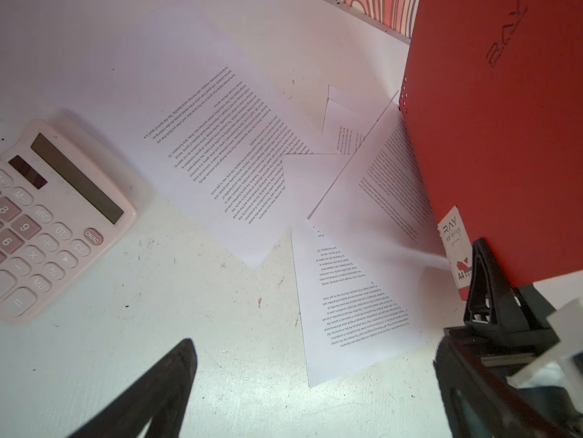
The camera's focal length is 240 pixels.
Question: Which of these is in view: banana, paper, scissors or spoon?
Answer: Paper

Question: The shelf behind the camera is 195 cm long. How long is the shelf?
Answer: 195 cm

Question: How far away does the beige calculator at column 37, row 220 sit from the point where this was shot (cm)?
Answer: 25.0

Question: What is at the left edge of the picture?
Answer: It is a pale pink calculator.

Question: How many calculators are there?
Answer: One

